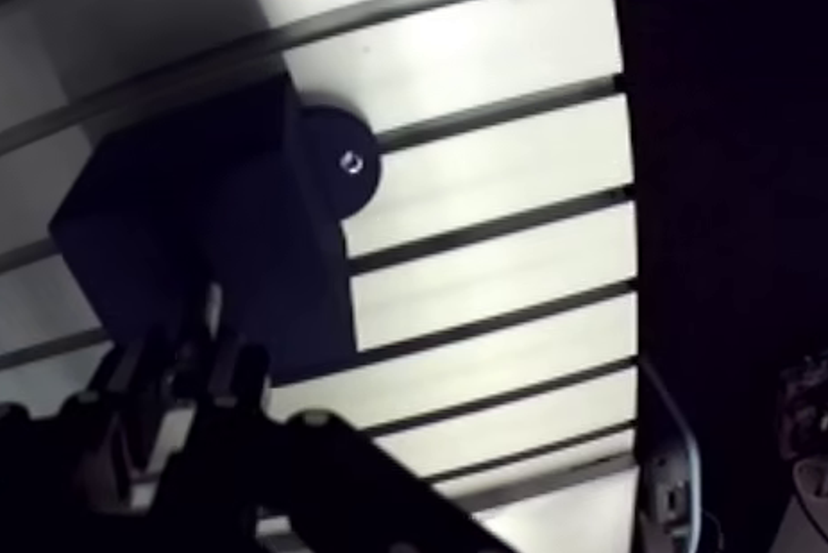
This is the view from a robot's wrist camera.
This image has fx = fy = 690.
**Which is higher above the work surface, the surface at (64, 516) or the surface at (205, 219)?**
the surface at (64, 516)

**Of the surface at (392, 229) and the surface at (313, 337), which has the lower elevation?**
the surface at (392, 229)

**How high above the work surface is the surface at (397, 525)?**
0.178 meters

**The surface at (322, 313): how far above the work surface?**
0.072 meters

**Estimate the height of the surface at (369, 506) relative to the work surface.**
0.172 meters

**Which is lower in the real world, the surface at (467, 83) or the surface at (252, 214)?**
the surface at (467, 83)

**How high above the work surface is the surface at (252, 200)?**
0.069 meters

